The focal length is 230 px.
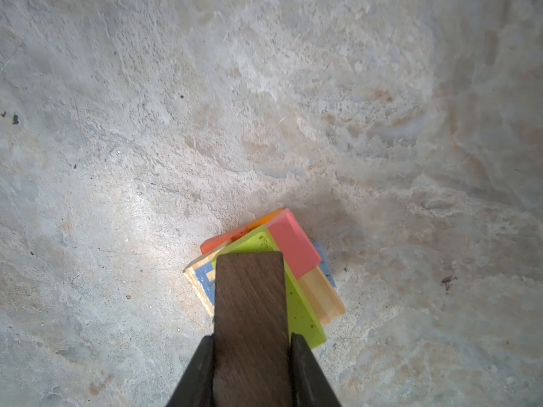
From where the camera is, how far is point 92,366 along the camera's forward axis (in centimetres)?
17.6

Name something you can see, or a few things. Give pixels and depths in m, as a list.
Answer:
- pink block (292, 243): 0.119 m
- wood block tower (202, 282): 0.120 m
- dark brown block (248, 292): 0.098 m

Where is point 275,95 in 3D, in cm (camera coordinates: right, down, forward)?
(0.2, -6.4, 15.2)

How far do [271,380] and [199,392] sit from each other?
1.27 inches

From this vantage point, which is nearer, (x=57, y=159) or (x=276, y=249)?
(x=276, y=249)

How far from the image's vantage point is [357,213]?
16.2 centimetres

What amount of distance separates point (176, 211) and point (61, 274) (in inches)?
4.30

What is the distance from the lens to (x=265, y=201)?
16.0 cm

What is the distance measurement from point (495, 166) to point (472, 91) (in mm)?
47

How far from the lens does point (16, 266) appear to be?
16.4cm

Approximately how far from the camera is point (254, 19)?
0.146 meters

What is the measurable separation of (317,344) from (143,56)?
0.622 feet

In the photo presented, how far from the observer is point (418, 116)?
155mm

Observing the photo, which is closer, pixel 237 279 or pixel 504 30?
pixel 237 279

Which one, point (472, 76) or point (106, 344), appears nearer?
point (472, 76)

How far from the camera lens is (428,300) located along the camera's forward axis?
171 millimetres

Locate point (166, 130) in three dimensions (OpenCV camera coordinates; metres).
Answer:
(-0.072, -0.046, 0.153)

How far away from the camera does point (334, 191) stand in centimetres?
16.0
